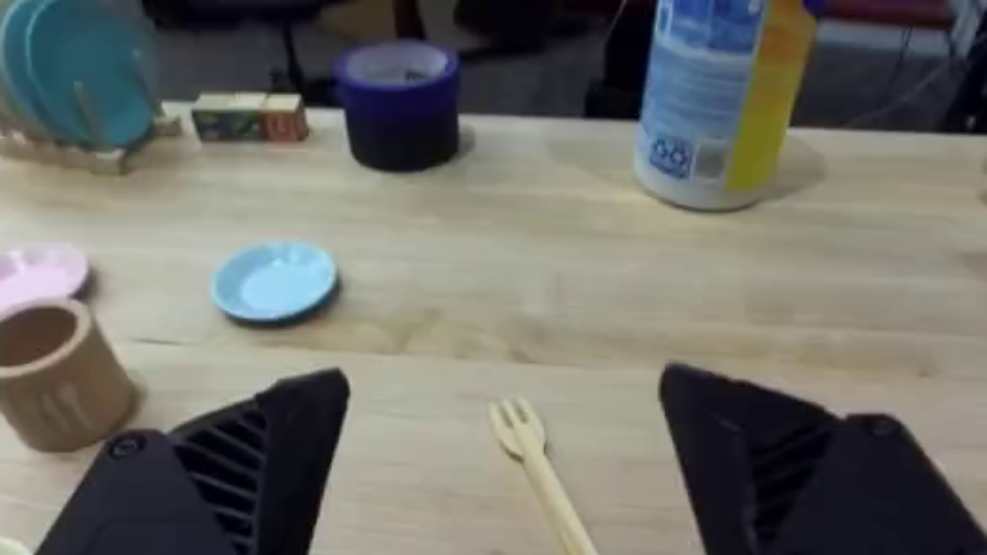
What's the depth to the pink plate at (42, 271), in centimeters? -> About 46.2 centimeters from the camera.
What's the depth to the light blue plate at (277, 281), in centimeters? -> About 45.7 centimeters from the camera.
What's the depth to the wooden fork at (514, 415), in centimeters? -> About 37.6 centimeters from the camera.
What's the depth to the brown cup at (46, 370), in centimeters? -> About 32.8 centimeters from the camera.
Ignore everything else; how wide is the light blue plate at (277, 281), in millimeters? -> Probably around 80 millimeters.
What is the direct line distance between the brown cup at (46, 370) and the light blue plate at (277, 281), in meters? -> Around 0.155 meters.
